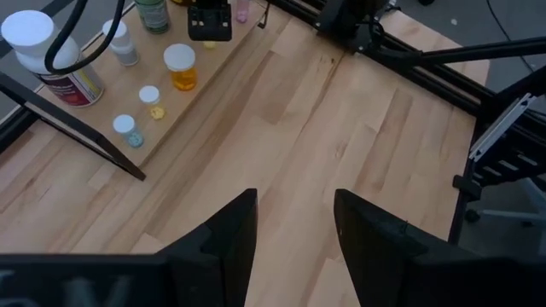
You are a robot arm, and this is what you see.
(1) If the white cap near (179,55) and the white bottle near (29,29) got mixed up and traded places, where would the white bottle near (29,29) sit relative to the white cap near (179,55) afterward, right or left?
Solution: Right
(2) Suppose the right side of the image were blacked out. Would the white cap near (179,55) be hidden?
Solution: No
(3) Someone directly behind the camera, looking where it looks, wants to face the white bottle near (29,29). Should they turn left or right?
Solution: Left
